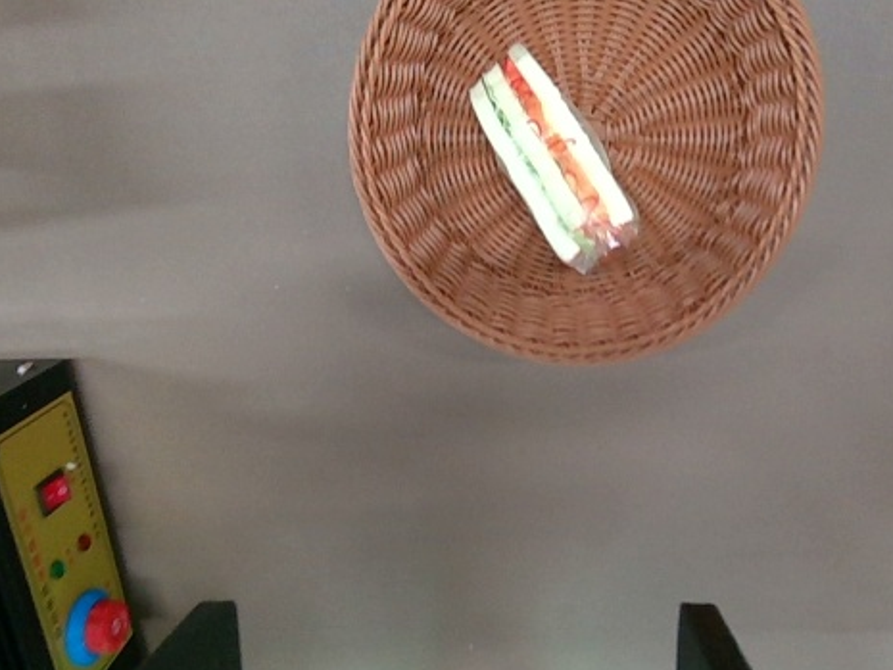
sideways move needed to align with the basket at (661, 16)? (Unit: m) Roughly 0.105 m to the right.
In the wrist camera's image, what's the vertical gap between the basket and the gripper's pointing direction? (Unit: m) Just 0.228 m up.
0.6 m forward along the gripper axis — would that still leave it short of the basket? no
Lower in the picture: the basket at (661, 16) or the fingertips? In the picture, the fingertips appear lower than the basket at (661, 16).
